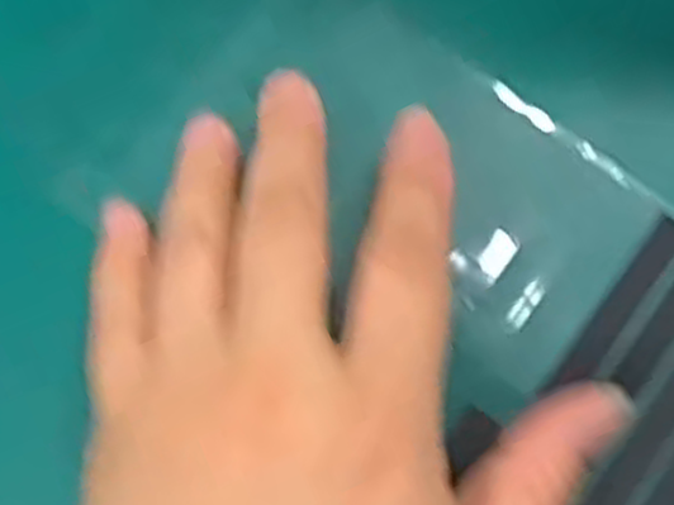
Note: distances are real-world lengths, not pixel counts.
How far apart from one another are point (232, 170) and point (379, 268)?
1.90 inches

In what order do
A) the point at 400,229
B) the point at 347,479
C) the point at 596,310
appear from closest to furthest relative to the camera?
the point at 347,479 → the point at 400,229 → the point at 596,310

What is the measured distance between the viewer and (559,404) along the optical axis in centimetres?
23.3

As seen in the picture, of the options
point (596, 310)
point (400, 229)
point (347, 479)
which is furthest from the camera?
point (596, 310)

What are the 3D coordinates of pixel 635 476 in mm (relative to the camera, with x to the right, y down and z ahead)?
(76, 57, 264)

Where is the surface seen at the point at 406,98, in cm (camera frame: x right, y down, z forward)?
(2.0, -4.4, 28.7)

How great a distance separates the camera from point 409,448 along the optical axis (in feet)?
0.681

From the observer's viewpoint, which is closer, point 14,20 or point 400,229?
point 400,229

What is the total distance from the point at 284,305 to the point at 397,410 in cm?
3.3

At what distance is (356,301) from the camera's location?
0.218 m

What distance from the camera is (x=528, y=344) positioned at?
0.268 m

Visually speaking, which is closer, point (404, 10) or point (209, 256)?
point (209, 256)

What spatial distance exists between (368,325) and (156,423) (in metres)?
0.048

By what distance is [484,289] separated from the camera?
272 millimetres

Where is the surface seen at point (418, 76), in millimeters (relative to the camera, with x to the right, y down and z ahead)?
(23, -50, 286)

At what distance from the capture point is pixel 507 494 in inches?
8.78

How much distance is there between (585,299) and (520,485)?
0.065m

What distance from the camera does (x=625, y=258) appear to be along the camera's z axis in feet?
0.882

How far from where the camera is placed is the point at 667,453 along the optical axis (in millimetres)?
266

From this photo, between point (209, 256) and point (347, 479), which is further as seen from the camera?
point (209, 256)

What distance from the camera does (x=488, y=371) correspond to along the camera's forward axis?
0.266 meters

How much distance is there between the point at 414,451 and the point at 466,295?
7.2 cm
